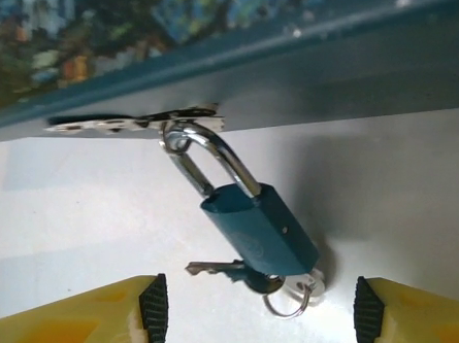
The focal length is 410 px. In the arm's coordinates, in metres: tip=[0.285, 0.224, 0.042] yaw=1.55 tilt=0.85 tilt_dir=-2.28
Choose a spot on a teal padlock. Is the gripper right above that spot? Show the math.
Teal padlock: at (260, 229)
Where the gripper would land: (319, 275)
Offset right in the picture ≈ -0.002 m
Offset up in the picture ≈ 0.015 m
Picture right, in the arm's axes = (cos(yaw), sin(yaw)) = (cos(1.55), sin(1.55)) = (0.021, 1.000)
Picture up, in the arm's axes = (-sin(yaw), cos(yaw)) = (-1.000, 0.021)
Move = offset right × picture right + offset up × picture up = -0.002 × (0.021, 1.000) + 0.015 × (-1.000, 0.021) = (-0.015, -0.002) m
Goal = tip + move = (0.285, 0.224) + (-0.015, -0.002) = (0.270, 0.222) m
Length of the move = √((-0.015)² + (-0.002)²) = 0.015 m
Lined up (within 0.02 m)? 0.015 < 0.02, so yes
